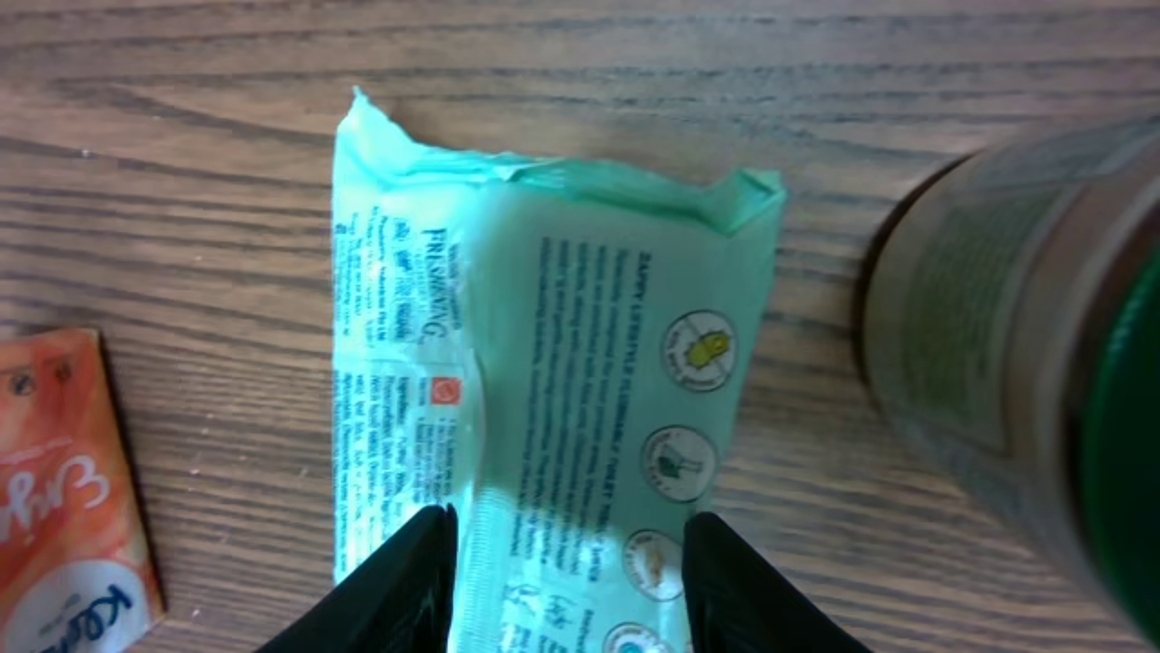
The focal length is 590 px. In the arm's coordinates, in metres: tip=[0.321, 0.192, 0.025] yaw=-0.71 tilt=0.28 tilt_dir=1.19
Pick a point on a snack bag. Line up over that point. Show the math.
Snack bag: at (78, 579)
Where the gripper would land: (579, 511)
Error right in the picture ≈ -0.108 m
Error up in the picture ≈ -0.024 m
Picture right, in the arm's axes = (cos(yaw), sin(yaw)) = (cos(-0.71), sin(-0.71)) = (0.758, -0.652)
Picture up, in the arm's axes = (-sin(yaw), cos(yaw)) = (0.652, 0.758)
Move = error right * picture right + error up * picture up = -0.108 * (0.758, -0.652) + (-0.024) * (0.652, 0.758) = (-0.098, 0.052) m
New position = tip + move = (0.321, 0.192) + (-0.098, 0.052) = (0.223, 0.244) m
Length of the move = sqrt((-0.098)^2 + 0.052^2) = 0.111 m
Lined up before the move (within 0.02 m)? 0.111 >= 0.02, so no
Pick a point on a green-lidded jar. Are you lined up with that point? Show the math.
Green-lidded jar: at (1012, 316)
Where the gripper would land: (579, 511)
Error right in the picture ≈ 0.051 m
Error up in the picture ≈ 0.040 m
Picture right, in the arm's axes = (cos(yaw), sin(yaw)) = (cos(-0.71), sin(-0.71)) = (0.758, -0.652)
Picture up, in the arm's axes = (-sin(yaw), cos(yaw)) = (0.652, 0.758)
Move = error right * picture right + error up * picture up = 0.051 * (0.758, -0.652) + 0.040 * (0.652, 0.758) = (0.065, -0.003) m
New position = tip + move = (0.321, 0.192) + (0.065, -0.003) = (0.386, 0.189) m
Length of the move = sqrt(0.065^2 + (-0.003)^2) = 0.065 m
Lined up (within 0.02 m)? 0.065 >= 0.02, so no
